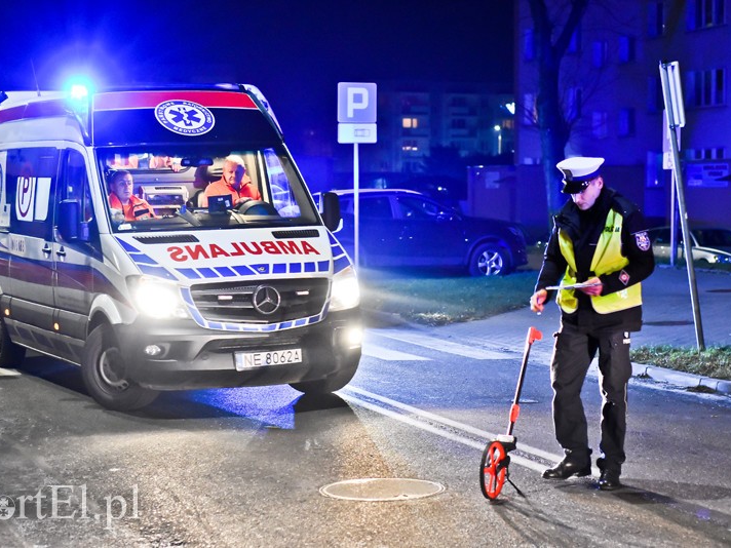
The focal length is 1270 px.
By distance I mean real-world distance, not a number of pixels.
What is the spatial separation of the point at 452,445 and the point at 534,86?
159 feet

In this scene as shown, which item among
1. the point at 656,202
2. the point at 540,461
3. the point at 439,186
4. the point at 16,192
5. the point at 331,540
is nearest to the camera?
the point at 331,540

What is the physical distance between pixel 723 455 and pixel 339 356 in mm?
3008

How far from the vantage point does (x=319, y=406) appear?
991 centimetres

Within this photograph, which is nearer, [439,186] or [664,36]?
[664,36]

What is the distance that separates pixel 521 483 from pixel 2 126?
7.22 meters

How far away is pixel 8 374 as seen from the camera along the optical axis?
463 inches

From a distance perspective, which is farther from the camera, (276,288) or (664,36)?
(664,36)

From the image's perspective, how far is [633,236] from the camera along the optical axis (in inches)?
276

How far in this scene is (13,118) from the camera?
11953 mm

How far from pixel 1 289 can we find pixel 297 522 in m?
6.53

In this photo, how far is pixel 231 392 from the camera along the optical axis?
35.4ft

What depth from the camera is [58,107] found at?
10805mm

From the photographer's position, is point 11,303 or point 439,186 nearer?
point 11,303

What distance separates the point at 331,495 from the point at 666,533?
6.05ft

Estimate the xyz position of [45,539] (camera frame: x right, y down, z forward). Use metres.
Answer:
(-1.56, 1.29, 6.18)

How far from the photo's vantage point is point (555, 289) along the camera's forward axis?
23.8ft

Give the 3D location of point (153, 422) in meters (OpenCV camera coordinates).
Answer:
(-1.55, 1.09, 9.31)

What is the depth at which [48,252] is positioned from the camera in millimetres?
10781

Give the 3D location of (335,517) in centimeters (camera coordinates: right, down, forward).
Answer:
(-15, 124, 648)

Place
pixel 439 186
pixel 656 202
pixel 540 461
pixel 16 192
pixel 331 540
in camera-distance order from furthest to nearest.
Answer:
pixel 439 186 > pixel 656 202 > pixel 16 192 > pixel 540 461 > pixel 331 540

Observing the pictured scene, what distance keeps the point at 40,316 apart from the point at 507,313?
25.2ft

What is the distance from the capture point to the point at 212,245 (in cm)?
959
